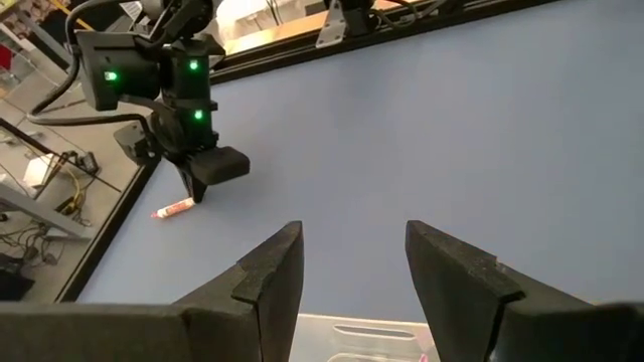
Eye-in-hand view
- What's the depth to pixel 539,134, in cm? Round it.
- 33 centimetres.
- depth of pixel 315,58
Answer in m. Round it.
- 0.59 metres.
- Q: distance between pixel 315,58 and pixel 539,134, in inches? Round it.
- 15 inches.
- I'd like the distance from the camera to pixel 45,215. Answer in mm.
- 1880 millimetres.
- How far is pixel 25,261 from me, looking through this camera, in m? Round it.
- 2.19 metres.
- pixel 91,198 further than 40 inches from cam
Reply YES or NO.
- YES.
